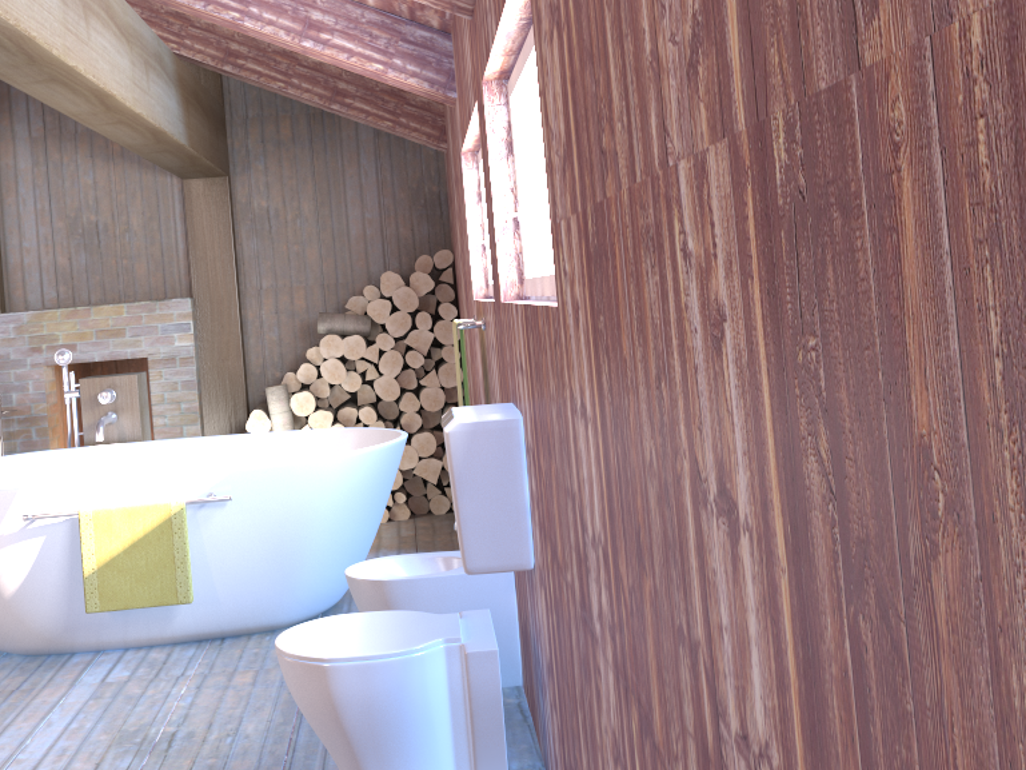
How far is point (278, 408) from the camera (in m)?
6.36
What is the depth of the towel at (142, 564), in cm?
411.6
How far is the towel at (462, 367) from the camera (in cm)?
423.9
